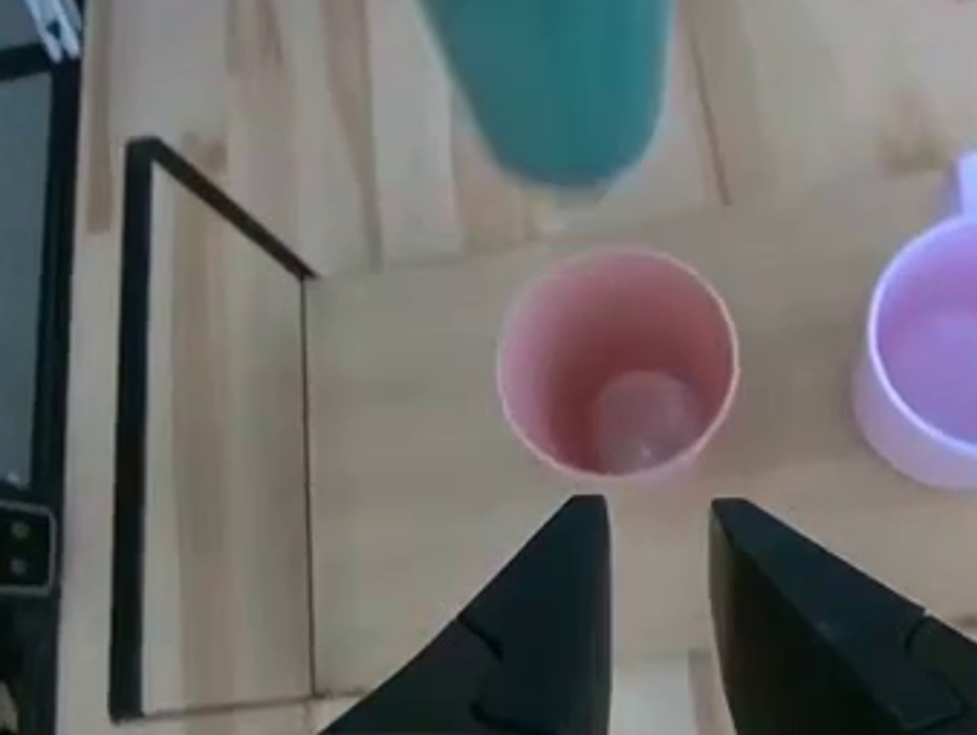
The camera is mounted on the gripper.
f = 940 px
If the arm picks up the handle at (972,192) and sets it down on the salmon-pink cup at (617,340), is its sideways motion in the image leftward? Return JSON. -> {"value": "yes"}
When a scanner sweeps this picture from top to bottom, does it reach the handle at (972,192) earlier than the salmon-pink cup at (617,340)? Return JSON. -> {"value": "yes"}
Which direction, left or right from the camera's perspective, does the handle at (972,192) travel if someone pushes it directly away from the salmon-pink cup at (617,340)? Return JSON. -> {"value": "right"}
